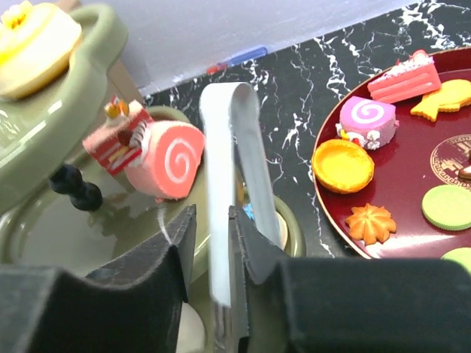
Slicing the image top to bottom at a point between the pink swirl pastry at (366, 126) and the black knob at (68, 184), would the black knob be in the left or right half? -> left
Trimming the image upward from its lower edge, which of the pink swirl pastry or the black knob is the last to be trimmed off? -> the pink swirl pastry
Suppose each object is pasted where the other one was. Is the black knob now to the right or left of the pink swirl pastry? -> right
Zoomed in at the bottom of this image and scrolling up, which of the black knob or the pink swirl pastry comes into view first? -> the black knob
